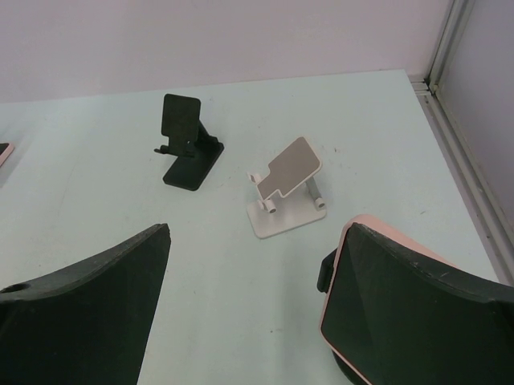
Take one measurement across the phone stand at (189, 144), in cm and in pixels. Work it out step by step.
Actual size ≈ 14.9 cm
Edges: (182, 187), (198, 99)
Apparent size = √((198 - 182)² + (187 - 99)²) = 89 px
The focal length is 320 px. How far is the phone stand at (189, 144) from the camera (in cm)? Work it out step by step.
Distance = focal length · actual size / apparent size = 320 · 14.9 / 89 = 53.6 cm
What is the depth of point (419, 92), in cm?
65.0
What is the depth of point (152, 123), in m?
0.66
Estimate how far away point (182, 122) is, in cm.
49.3
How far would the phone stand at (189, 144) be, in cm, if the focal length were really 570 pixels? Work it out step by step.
Distance = focal length · actual size / apparent size = 570 · 14.9 / 89 = 95.4 cm
